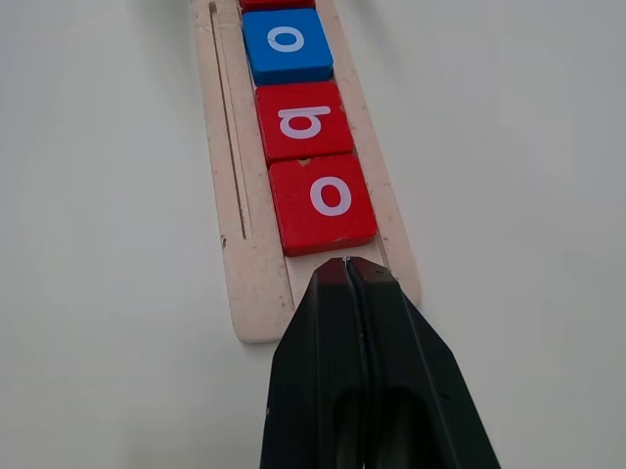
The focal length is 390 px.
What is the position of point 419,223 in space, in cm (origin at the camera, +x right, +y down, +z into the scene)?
(4.1, -0.4, 14.2)

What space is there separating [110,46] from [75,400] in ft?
0.42

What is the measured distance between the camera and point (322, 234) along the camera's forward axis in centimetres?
12.4

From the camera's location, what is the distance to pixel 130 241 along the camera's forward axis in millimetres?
126

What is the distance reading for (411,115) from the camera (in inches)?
6.30

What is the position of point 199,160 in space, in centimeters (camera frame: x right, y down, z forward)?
(-3.9, -2.6, 14.0)

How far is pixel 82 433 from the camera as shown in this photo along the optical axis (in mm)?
105

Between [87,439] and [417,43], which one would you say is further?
[417,43]

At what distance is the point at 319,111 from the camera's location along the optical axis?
0.14 m

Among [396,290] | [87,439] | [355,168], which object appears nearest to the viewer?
[396,290]

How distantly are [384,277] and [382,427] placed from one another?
0.093ft

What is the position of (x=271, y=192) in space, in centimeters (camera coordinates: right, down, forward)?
(-1.2, -1.4, 13.2)

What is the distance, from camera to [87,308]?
0.383 feet

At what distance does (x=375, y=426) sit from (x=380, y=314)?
0.02 m

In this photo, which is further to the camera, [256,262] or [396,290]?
[256,262]

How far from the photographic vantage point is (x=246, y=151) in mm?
136

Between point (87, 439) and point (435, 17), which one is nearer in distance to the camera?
point (87, 439)

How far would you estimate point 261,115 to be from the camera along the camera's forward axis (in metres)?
0.14

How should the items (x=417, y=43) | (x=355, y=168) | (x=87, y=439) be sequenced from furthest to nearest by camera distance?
(x=417, y=43) → (x=355, y=168) → (x=87, y=439)

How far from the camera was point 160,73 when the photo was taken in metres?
0.15

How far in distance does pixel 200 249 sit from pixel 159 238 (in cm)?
1.4

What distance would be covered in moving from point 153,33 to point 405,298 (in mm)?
149

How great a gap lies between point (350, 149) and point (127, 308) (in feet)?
0.29
